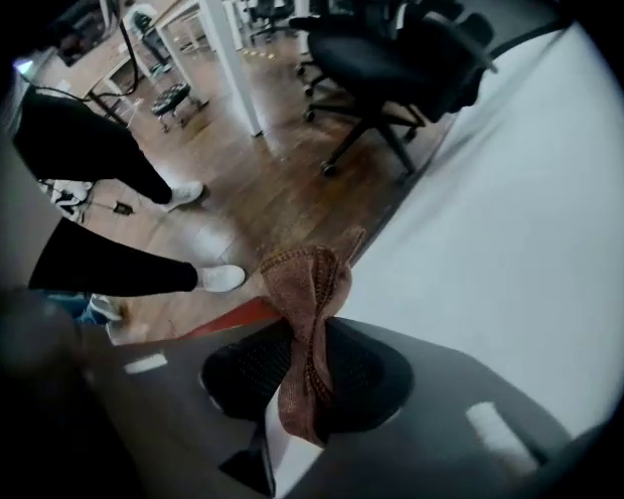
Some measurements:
Who's closer to the camera, the spot at pixel (x=318, y=170) or the spot at pixel (x=271, y=118)?
Answer: Closer: the spot at pixel (x=318, y=170)
Tell me the distance between the spot at pixel (x=288, y=201) and the spot at pixel (x=271, y=118).
Answer: It comes to 692 millimeters.
How far is it from the spot at pixel (x=318, y=170) over to the spot at pixel (x=200, y=301)?
Answer: Approximately 857 millimeters.
How far is the spot at pixel (x=200, y=301) from where the picture was taken?
Answer: Maybe 615 millimeters.
How far is the spot at pixel (x=288, y=201) from me, looking through this camera?
Answer: The spot at pixel (x=288, y=201) sits about 680 millimeters away.
the camera and the spot at pixel (x=212, y=289) more than 270 millimeters apart?
Answer: yes
Is the spot at pixel (x=334, y=178) less than 2000 millimeters away from where the picture was taken?
Answer: yes
